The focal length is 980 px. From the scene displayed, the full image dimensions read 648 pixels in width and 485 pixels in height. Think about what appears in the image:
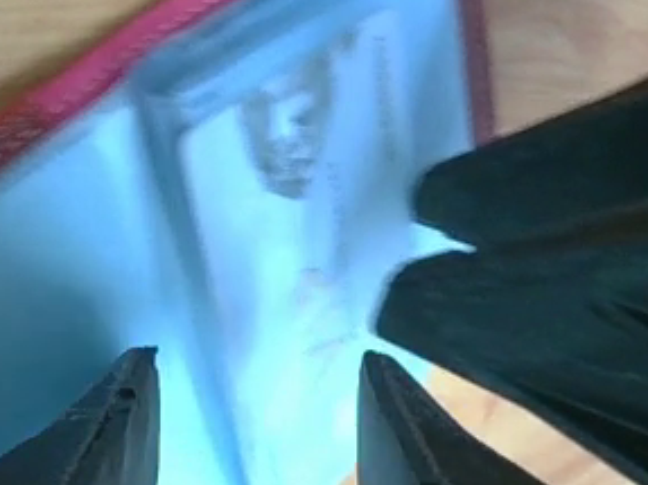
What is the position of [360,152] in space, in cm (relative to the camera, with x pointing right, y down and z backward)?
(0.6, -1.6, -17.4)

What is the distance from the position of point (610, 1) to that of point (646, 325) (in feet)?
0.463

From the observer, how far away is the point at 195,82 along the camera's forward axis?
141mm

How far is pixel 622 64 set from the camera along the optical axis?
277 millimetres

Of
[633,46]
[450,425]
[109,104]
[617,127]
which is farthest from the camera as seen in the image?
[633,46]

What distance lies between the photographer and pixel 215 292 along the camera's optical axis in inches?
5.99

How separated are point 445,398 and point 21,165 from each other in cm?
14.3

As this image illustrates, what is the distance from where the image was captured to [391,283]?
0.160m

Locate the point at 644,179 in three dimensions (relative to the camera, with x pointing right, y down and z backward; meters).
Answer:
(0.058, -0.011, -0.181)

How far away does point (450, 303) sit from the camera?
15.6 centimetres

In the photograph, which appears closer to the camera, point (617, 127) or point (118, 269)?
point (118, 269)

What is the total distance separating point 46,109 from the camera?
0.136 metres

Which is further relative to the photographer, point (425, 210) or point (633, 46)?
point (633, 46)

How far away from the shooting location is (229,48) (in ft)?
0.482

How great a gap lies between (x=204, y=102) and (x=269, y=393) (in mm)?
55

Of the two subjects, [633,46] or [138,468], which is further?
[633,46]

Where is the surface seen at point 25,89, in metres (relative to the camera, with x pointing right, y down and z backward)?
(-0.042, -0.021, -0.134)

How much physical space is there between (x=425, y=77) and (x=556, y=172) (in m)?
0.030

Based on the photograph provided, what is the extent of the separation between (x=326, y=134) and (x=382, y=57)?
0.063 feet

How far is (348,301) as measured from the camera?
0.601ft

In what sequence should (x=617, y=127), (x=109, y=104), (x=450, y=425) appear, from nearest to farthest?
(x=450, y=425) → (x=109, y=104) → (x=617, y=127)

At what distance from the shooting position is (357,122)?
17.1 cm

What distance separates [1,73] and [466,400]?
161mm
